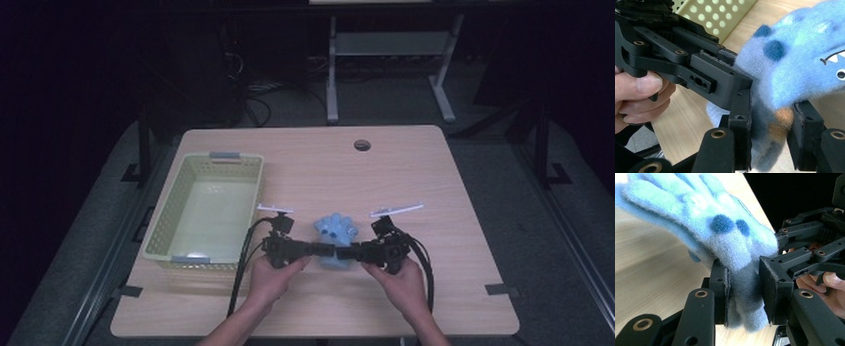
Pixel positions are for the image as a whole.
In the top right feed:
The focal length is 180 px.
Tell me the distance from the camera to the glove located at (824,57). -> 0.078m
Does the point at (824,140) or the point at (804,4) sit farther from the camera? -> the point at (804,4)
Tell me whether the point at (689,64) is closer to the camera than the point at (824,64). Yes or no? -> no
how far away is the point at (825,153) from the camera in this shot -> 0.058m
